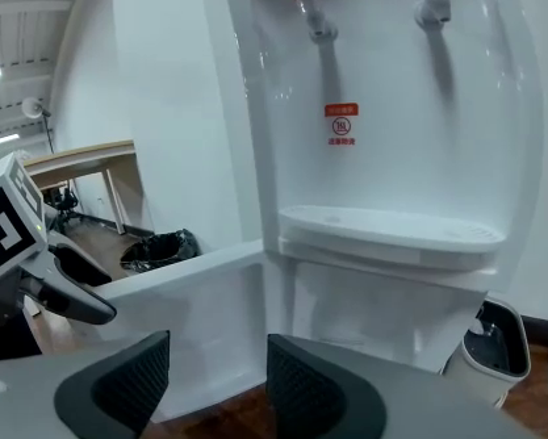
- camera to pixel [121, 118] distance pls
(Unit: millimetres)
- 1064 millimetres
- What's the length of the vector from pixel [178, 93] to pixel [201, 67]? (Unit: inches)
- 4.4 inches
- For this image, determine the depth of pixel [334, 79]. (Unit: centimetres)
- 18.8 centimetres
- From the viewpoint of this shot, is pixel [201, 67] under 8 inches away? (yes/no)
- No
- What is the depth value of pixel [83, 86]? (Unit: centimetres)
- 126.0 centimetres
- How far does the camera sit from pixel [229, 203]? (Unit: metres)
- 0.510 metres
